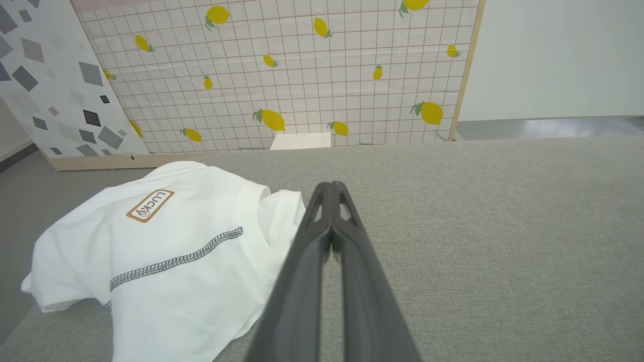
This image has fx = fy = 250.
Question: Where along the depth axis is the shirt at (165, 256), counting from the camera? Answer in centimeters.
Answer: Close to 20.0 cm.

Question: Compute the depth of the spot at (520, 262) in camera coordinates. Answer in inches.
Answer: 9.0 in.

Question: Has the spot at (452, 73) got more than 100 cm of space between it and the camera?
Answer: No

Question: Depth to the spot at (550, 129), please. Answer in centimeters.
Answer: The spot at (550, 129) sits about 106.5 cm away.

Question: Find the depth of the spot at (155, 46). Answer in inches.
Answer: About 31.0 in.

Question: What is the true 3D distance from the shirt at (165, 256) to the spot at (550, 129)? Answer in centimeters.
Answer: It's about 146.0 cm.

